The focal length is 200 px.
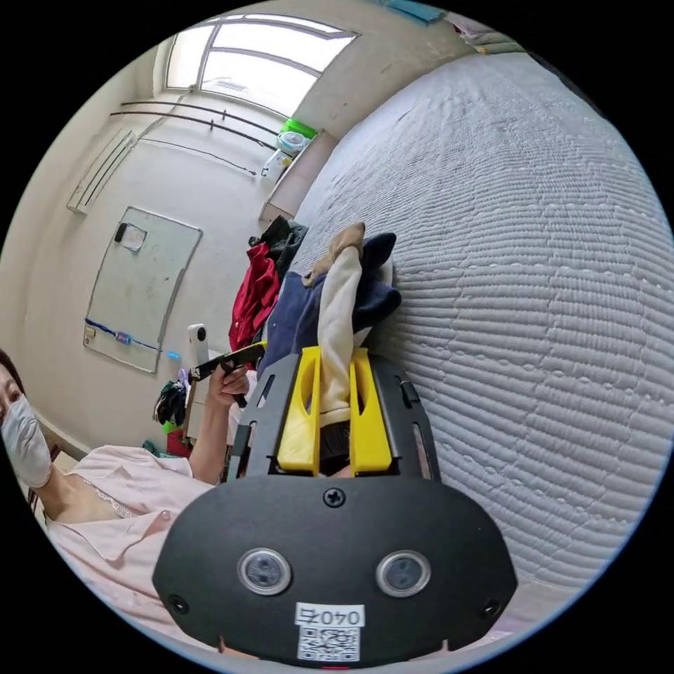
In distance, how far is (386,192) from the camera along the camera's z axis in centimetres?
28.5

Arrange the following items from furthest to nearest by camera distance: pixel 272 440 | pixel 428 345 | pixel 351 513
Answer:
pixel 428 345, pixel 272 440, pixel 351 513

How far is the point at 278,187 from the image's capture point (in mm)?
1176

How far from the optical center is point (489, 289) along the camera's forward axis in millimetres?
112

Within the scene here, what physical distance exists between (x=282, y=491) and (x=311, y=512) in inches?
0.40

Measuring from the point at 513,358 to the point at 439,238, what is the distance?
0.14 metres

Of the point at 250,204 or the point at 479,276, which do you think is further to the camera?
the point at 250,204

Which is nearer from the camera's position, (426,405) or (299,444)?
(299,444)

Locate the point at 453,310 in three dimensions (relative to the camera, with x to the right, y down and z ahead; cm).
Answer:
(9.1, -2.6, 13.5)

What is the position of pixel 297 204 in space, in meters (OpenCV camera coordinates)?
(-0.298, -1.069, 1.271)

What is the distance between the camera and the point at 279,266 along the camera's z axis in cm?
67.8

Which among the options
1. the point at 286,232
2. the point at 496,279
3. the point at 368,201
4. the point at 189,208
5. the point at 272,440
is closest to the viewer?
the point at 272,440

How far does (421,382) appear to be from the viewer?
5.68 inches

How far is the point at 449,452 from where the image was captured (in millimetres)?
108

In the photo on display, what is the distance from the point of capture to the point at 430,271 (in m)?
0.16

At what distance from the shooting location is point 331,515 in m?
0.04

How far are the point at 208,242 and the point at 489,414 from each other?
1.85m

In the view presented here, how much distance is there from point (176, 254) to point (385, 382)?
1.81 meters

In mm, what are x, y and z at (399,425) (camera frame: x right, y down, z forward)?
(24, 31, 70)

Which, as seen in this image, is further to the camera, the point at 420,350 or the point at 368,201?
the point at 368,201

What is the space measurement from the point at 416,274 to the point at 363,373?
13.1cm

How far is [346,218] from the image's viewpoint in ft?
1.30

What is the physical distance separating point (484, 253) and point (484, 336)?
0.07 metres
